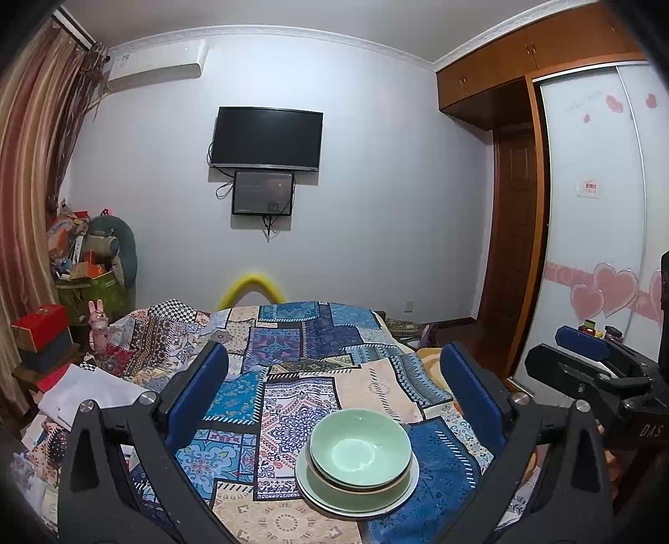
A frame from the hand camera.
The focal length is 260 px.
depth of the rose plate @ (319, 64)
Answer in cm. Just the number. Rose plate not found.
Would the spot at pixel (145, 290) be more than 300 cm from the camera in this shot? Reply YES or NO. NO.
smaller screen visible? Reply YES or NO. YES.
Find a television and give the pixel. (266, 138)
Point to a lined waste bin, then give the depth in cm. Not in this picture.
